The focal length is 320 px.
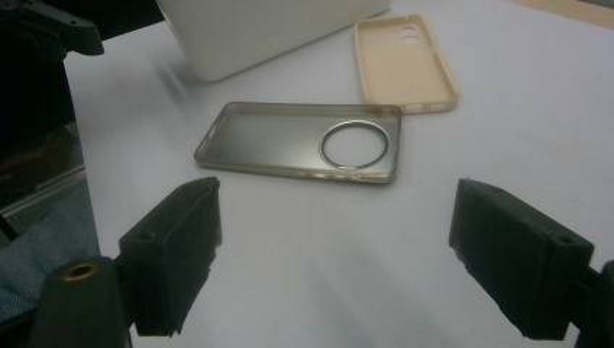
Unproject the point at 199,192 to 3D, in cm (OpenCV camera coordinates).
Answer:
(-2.9, 0.5, 8.6)

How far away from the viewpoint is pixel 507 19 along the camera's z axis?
35.4 centimetres

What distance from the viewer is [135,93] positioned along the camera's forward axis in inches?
13.99

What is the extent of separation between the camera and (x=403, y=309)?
0.571 feet

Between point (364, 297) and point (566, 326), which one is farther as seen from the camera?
point (364, 297)

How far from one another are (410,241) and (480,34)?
27.2 cm

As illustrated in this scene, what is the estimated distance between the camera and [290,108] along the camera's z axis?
0.30m

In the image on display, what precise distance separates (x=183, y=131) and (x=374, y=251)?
0.21 meters

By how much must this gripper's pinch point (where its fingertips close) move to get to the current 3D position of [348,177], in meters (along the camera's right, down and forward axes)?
(0.023, -0.004, 0.125)

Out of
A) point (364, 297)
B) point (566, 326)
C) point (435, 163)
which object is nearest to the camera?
point (566, 326)

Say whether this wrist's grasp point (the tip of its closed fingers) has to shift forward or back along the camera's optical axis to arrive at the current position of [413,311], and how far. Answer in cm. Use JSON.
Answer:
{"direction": "forward", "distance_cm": 6.0}

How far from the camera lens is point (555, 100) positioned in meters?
0.26

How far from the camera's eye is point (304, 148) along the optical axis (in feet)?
0.87

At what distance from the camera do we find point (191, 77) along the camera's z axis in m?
0.36

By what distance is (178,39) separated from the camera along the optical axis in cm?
30.9

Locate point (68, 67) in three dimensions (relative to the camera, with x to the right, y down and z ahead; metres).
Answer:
(-0.320, -0.143, 0.420)

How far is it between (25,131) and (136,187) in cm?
118.4

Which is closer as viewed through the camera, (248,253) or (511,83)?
(248,253)

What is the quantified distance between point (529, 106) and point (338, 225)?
19.4 cm

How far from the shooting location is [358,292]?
0.18 metres

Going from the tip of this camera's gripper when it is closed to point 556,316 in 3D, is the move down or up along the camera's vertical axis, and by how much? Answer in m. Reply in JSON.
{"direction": "down", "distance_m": 0.025}

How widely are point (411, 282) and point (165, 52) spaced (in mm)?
398

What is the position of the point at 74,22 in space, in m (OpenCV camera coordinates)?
(-0.206, -0.135, 0.278)

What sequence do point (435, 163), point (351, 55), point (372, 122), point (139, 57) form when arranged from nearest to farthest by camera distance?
point (435, 163) → point (372, 122) → point (351, 55) → point (139, 57)

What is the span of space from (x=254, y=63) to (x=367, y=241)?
0.24 meters

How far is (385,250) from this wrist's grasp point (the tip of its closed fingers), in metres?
0.10

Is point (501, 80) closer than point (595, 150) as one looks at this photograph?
No
